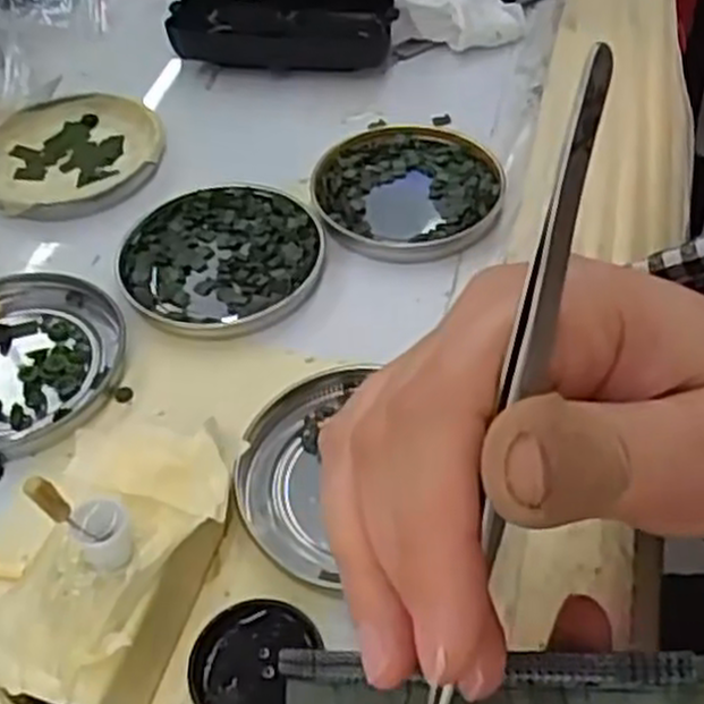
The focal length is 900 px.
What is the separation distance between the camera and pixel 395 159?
1.289 feet

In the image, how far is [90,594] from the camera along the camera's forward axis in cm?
23.5

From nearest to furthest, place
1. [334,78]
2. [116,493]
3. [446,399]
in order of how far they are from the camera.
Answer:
[446,399] < [116,493] < [334,78]

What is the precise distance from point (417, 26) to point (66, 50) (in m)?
0.18

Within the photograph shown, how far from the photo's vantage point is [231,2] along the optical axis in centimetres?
45.9

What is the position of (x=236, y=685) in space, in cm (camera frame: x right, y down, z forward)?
(-3.1, 9.0, 25.1)

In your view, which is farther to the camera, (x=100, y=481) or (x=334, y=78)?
(x=334, y=78)

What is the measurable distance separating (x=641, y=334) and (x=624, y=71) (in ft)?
0.94

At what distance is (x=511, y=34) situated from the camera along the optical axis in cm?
45.4

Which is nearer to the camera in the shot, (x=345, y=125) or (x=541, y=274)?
(x=541, y=274)

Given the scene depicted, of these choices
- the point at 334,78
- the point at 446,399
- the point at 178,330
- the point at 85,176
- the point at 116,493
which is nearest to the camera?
the point at 446,399

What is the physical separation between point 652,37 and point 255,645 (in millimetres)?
355

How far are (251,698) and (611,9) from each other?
0.39 m

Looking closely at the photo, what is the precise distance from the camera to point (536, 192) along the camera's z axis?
36.8 cm

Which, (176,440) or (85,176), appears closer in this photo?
(176,440)

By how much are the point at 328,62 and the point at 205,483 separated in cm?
26.1

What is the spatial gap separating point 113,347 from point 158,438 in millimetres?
78

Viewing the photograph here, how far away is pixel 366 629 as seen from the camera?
0.18 meters

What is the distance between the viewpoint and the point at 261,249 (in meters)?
0.35

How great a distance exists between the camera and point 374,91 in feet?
1.43

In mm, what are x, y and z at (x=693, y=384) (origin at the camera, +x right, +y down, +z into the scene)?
(67, 6, 177)

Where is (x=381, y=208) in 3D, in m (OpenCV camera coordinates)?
(0.012, -0.060, 0.375)

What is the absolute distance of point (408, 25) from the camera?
0.45 metres
